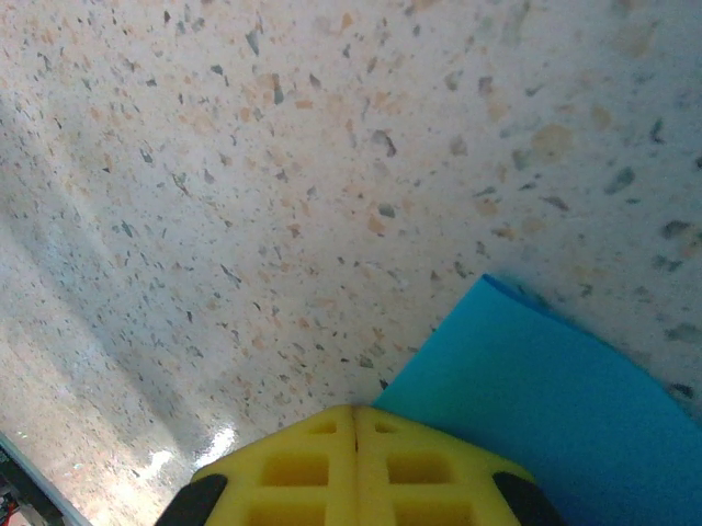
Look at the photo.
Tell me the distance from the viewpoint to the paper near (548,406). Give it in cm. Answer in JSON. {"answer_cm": 6.4}
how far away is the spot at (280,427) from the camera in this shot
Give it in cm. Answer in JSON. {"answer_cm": 11.1}
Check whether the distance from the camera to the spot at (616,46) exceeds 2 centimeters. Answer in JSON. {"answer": true}
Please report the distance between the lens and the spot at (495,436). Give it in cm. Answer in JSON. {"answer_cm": 7.1}
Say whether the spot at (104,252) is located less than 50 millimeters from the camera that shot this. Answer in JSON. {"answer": false}
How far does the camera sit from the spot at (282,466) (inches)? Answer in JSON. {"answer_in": 2.8}
